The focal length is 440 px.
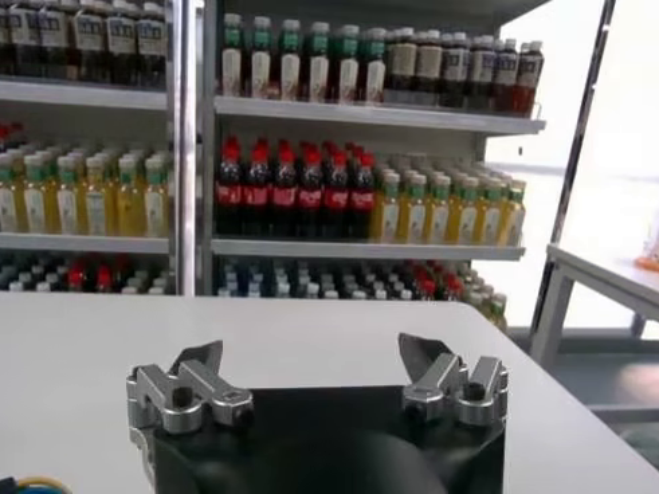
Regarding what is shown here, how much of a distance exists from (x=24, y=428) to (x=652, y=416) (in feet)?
5.442

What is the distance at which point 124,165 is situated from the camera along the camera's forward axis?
3.573ft

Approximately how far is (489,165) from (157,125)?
1.133 metres

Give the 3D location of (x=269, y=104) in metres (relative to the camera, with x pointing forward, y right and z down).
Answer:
(1.093, -0.151, -0.353)

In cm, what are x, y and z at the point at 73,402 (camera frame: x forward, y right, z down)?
(39.6, -24.1, 14.6)

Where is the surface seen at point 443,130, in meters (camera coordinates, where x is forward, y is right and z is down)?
(1.556, 0.390, -0.399)

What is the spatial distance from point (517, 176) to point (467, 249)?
0.693 meters

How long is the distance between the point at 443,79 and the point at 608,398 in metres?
1.523

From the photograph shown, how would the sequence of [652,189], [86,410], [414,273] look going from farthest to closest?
[652,189] > [414,273] > [86,410]

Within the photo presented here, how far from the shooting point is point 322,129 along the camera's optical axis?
56.83 inches

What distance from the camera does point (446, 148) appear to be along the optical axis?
158.0 centimetres

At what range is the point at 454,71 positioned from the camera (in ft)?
3.910

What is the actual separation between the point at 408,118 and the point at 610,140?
1.288 m

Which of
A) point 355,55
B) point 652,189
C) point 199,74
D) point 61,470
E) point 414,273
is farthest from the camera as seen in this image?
point 652,189

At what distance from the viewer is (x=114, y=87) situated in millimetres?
1046

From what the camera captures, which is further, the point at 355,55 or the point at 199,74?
the point at 355,55

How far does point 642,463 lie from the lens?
1.337 ft

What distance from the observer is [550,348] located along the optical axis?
3.948 ft

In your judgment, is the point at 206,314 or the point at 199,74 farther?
the point at 199,74

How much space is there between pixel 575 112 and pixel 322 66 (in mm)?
1176

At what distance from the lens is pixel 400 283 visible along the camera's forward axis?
4.484 ft

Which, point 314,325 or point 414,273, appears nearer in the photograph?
point 314,325

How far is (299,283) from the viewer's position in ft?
4.185
